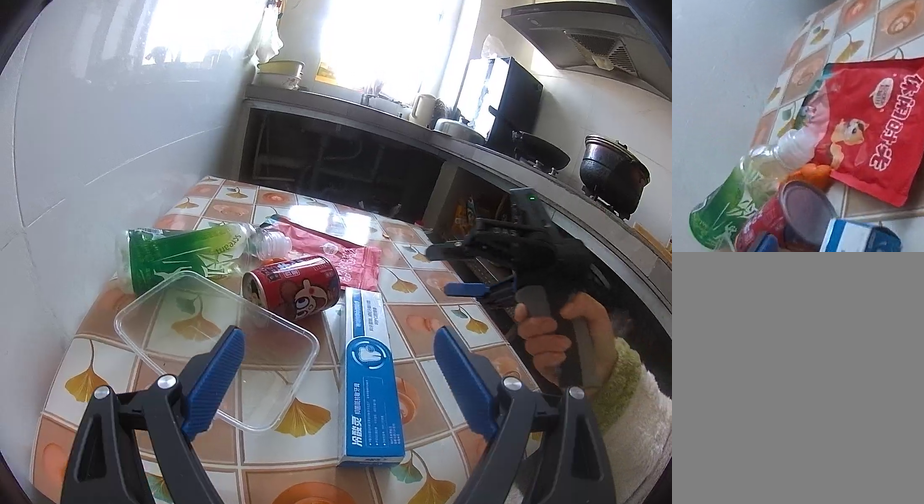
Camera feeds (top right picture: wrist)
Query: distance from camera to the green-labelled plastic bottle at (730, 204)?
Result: 13.0 in
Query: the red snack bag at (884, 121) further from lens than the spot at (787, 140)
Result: no
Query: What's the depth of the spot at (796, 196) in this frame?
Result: 9.4 in
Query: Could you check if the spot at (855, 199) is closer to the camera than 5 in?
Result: no
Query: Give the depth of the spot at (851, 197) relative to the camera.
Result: 9.9 in
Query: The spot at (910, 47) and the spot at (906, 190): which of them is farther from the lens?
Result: the spot at (910, 47)
